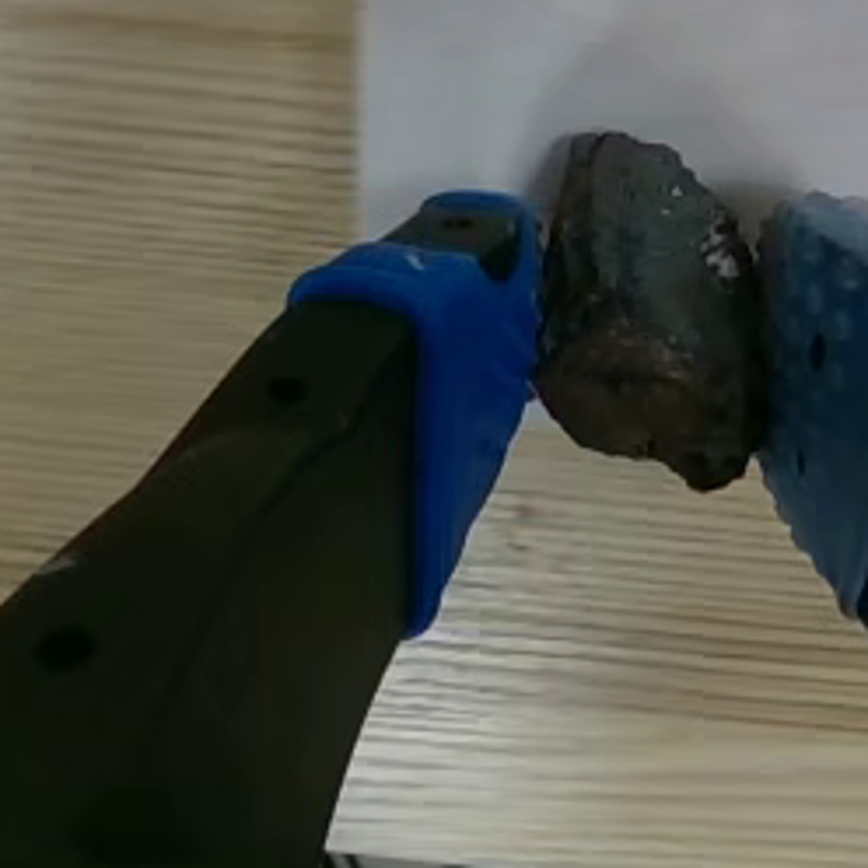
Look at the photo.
would the mineral at (645, 288) be more than 0.32 inches across
True or false?
=> True
Quick one: depth of the mineral at (645, 288)?
=> 5.0 inches
